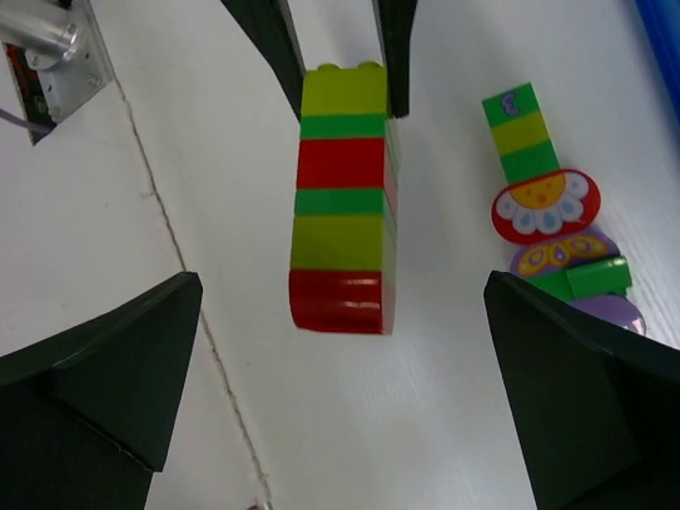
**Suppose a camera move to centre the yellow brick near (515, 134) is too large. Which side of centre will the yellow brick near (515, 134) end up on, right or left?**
left

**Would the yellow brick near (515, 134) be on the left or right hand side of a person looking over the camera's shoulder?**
right

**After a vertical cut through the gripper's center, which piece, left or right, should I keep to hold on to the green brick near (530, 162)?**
right

